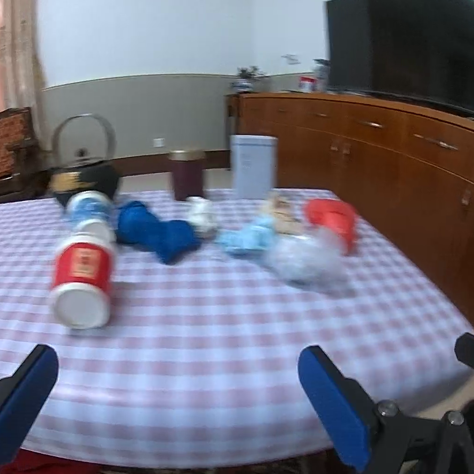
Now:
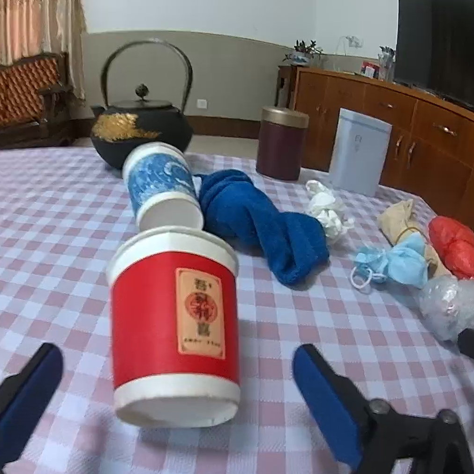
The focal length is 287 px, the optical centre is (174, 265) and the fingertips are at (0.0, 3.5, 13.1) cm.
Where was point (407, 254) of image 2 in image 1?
[252, 230]
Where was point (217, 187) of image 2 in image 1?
[122, 213]
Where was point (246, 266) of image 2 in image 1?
[139, 257]
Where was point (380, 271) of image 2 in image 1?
[236, 245]
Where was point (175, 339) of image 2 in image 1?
[71, 272]
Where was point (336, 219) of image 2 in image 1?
[204, 219]
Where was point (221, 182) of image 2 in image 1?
[126, 209]
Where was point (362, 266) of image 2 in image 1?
[224, 245]
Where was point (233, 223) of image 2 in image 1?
[129, 232]
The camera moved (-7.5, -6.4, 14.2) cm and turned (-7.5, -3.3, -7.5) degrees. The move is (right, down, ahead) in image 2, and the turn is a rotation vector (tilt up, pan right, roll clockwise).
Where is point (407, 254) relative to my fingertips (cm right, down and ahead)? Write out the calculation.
Match in image 1: (252, 230)
Lens distortion: too large to triangulate
Estimated depth ≈ 18.9 cm
Right of the camera ≈ 20.3 cm
Down from the camera ≈ -0.9 cm
From the fingertips = (right, down, depth) - fingertips = (20.3, -0.9, 18.9) - (0.0, 3.5, 13.1) = (20.3, -4.4, 5.8) cm
Would the fingertips close on that exact spot? no
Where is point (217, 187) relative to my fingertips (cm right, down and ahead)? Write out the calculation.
Match in image 1: (122, 213)
Lens distortion: small
Corrected for the turn = (122, 213) rotated by (7.5, 3.3, 7.5) degrees = (147, 168)
Shift in x = 147 - 217 = -70 px
Pixels from centre = 147 - 174 = -27 px
Depth = (focal length * move right - pixels from centre * move ahead) / shift = (287 * (-7.5) - (-27) * 14.2) / (-70) = (-2152.5 - (-383.4)) / (-70) = -1769.1 / (-70) = 25.3 cm
Right of the camera ≈ 3.9 cm
Down from the camera ≈ -7.1 cm
From the fingertips = (right, down, depth) - fingertips = (3.9, -7.1, 25.3) - (0.0, 3.5, 13.1) = (3.9, -10.6, 12.2) cm
Would the fingertips close on that exact spot? no
